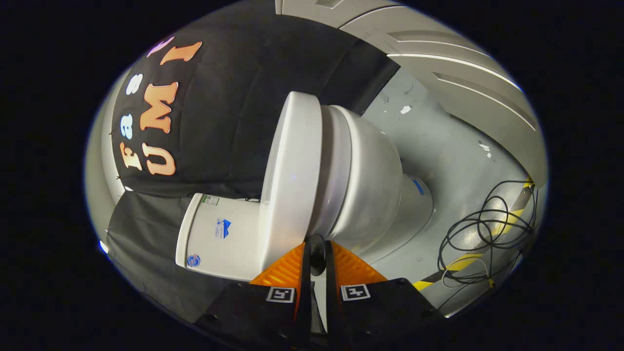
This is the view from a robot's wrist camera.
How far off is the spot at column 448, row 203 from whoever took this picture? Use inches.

12.4 inches

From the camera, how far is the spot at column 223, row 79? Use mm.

556 millimeters

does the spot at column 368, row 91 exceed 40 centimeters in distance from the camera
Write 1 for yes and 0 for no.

1

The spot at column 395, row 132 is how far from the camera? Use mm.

560 millimeters

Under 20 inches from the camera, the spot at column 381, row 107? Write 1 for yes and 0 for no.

0

